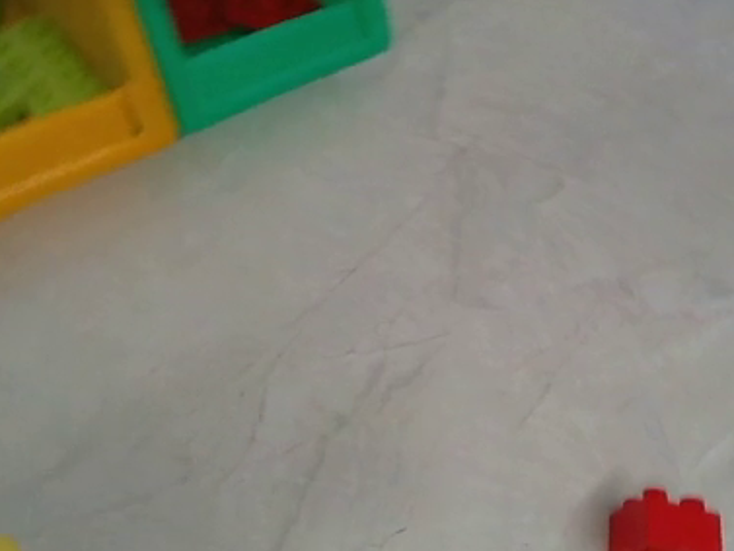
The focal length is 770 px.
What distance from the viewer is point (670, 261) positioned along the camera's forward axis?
0.38 meters

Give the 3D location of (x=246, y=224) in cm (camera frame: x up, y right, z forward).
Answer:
(2.2, -5.3, 34.3)

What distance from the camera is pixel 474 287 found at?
1.150 ft

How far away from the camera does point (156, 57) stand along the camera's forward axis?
0.31m

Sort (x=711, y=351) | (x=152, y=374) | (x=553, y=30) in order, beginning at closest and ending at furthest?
1. (x=152, y=374)
2. (x=711, y=351)
3. (x=553, y=30)

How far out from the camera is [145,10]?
297mm

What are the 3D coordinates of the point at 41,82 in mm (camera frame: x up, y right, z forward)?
(80, -135, 325)

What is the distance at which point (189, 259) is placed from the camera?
328 millimetres

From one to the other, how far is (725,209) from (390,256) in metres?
0.20

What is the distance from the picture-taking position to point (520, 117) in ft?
1.35

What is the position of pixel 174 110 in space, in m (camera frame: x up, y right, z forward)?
(0.067, -0.078, 0.316)

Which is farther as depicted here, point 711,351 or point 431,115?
point 431,115

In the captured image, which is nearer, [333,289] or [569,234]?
[333,289]

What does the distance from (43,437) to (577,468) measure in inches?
8.27

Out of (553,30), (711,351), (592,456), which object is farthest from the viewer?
(553,30)

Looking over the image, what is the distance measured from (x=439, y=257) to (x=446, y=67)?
4.87 inches

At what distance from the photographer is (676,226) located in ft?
1.30

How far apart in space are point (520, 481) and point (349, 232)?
0.436 feet

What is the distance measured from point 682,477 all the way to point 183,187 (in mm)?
254

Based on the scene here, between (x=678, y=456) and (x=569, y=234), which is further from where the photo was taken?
(x=569, y=234)

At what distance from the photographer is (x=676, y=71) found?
18.06 inches

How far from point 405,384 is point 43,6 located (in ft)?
0.75

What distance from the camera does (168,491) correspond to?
0.919ft
